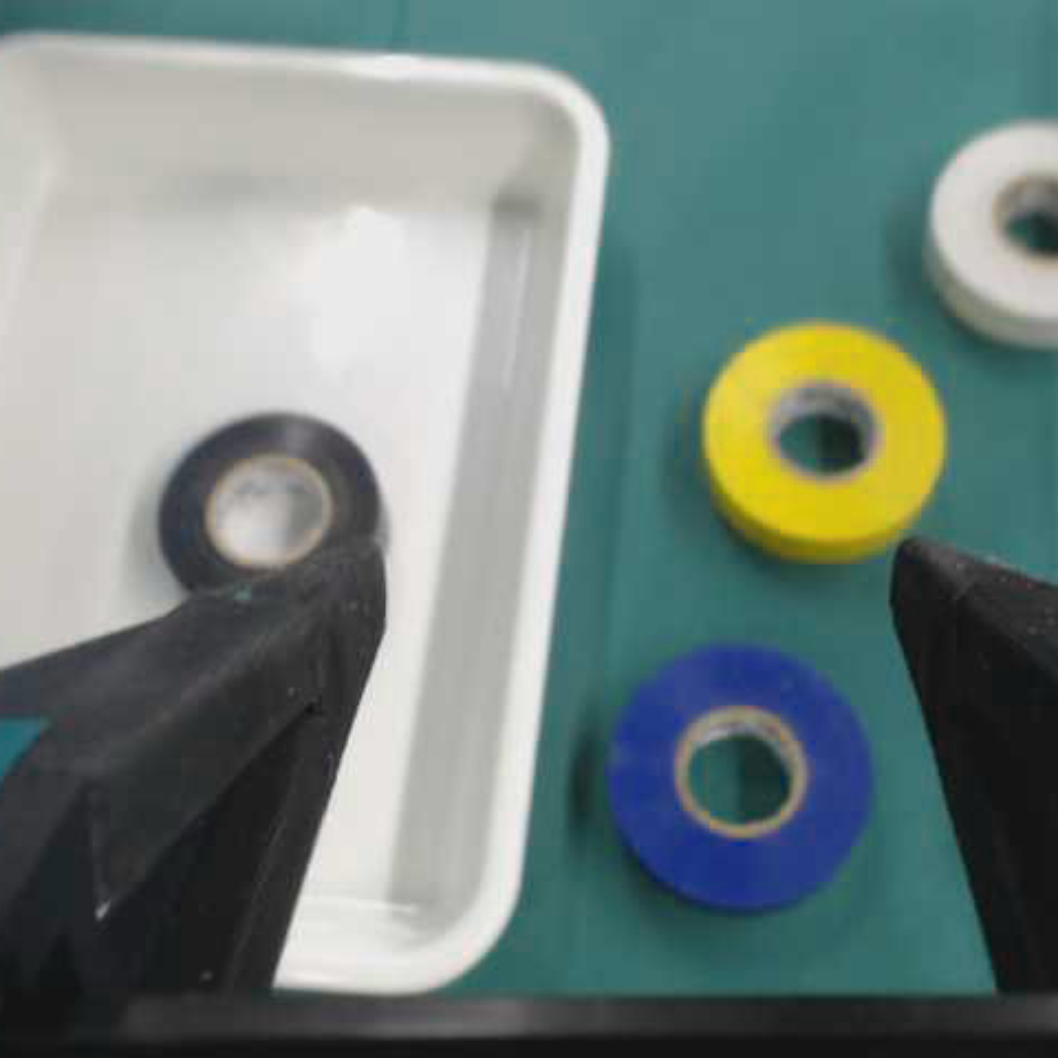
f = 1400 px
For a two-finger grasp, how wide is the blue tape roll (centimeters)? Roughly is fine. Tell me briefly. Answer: A grasp on the blue tape roll requires a jaw opening of about 7cm.
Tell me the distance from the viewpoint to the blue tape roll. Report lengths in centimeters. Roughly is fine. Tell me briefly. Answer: The estimated depth of the blue tape roll from the camera is 41cm.
